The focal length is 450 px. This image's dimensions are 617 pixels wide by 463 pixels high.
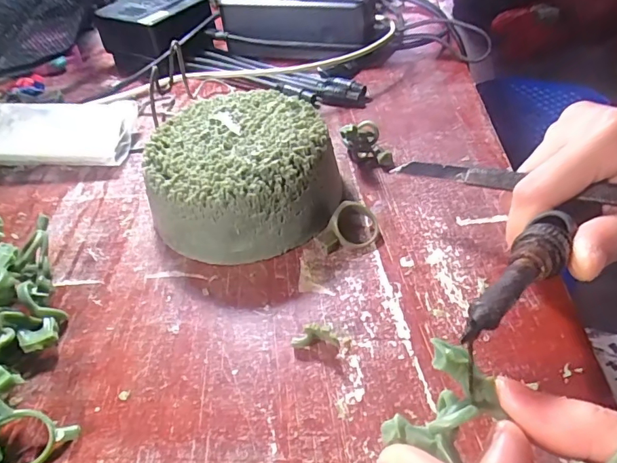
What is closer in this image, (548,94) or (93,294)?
(93,294)

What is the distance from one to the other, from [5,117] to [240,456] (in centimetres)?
29.3

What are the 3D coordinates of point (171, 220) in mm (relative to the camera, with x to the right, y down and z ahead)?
(-71, -6, 235)

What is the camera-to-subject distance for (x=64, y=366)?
203mm

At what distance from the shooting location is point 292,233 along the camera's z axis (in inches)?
9.31

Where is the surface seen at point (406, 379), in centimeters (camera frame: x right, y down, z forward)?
(4.0, 6.1, 18.5)

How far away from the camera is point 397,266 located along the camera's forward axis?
0.229 metres

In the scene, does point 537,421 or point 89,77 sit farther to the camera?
point 89,77

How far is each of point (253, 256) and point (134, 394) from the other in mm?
84

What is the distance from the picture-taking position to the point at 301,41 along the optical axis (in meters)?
0.374

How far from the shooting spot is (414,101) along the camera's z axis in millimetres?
338

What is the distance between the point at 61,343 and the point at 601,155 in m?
0.249

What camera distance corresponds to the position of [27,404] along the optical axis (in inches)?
7.55

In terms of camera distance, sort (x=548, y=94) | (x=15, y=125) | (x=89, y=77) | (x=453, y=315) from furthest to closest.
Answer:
(x=548, y=94) → (x=89, y=77) → (x=15, y=125) → (x=453, y=315)

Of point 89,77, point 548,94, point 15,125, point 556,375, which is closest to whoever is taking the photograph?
point 556,375

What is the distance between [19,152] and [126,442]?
22.1cm

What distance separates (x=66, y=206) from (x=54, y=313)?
3.79 inches

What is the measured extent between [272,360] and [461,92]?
0.836 feet

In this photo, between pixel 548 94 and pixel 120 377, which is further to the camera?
pixel 548 94

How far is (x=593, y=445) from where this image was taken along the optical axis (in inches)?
4.62

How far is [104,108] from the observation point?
32.8 cm

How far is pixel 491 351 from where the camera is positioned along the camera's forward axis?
0.191 meters

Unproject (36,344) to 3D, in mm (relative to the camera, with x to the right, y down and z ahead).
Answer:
(-122, 51, 203)
